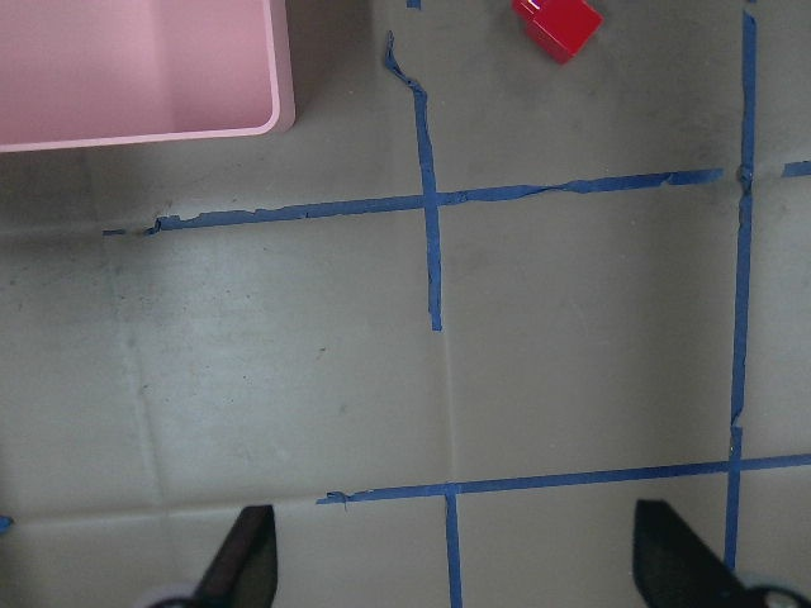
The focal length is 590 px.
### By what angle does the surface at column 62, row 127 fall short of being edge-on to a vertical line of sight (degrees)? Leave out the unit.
88

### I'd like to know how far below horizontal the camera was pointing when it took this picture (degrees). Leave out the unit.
78

